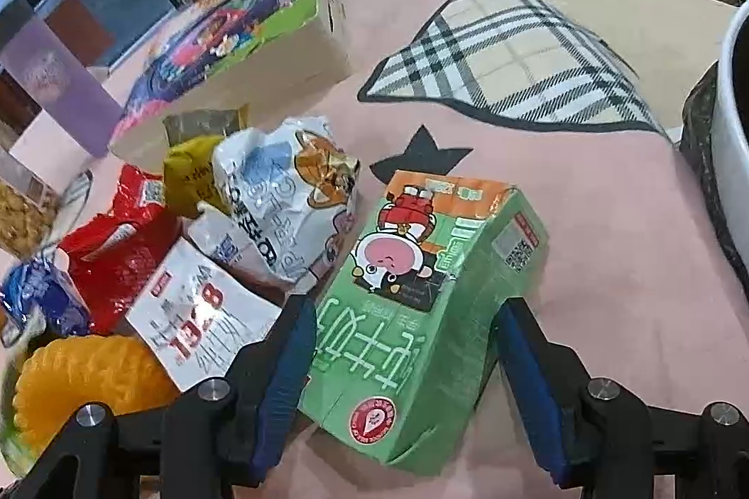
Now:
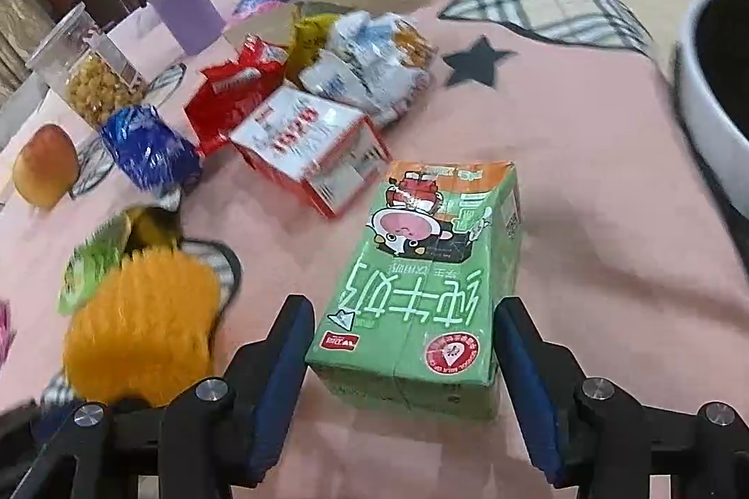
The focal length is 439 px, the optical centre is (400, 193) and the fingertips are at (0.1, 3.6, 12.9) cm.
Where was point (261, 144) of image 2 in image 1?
[160, 335]
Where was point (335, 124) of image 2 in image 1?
[241, 319]
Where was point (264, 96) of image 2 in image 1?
[156, 254]
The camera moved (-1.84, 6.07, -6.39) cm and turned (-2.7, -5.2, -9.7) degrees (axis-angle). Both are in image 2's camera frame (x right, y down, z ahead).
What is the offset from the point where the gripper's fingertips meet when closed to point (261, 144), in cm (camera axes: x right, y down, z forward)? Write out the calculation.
Match in image 1: (160, 335)
Lens distortion: too large to triangulate
Depth ≈ 22.1 cm
Right of the camera ≈ -7.3 cm
Down from the camera ≈ -2.6 cm
From the fingertips = (right, down, depth) - fingertips = (-7.3, -2.6, 22.1) - (0.1, 3.6, 12.9) = (-7.4, -6.2, 9.2) cm
Is that point where the fingertips would close? no
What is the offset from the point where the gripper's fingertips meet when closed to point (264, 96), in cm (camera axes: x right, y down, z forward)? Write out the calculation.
Match in image 1: (156, 254)
Lens distortion: significant, but it mostly cancels in the depth
Corrected for the turn = (156, 254) rotated by (2.7, 5.2, 9.7) degrees = (202, 194)
Parallax in y = 194 - 96 = 98 px
Pixels from centre = 194 - 193 = 1 px
Depth = (focal length × move down - pixels from centre × move ahead) / parallax = (439 × 6.07 - 1 × (-6.39)) / 98 = (2664.73 - (-6.39)) / 98 = 2671.12 / 98 = 27.3 cm
Right of the camera ≈ -8.9 cm
Down from the camera ≈ -6.3 cm
From the fingertips = (right, down, depth) - fingertips = (-8.9, -6.3, 27.3) - (0.1, 3.6, 12.9) = (-9.0, -9.9, 14.4) cm
Is that point where the fingertips would close? no
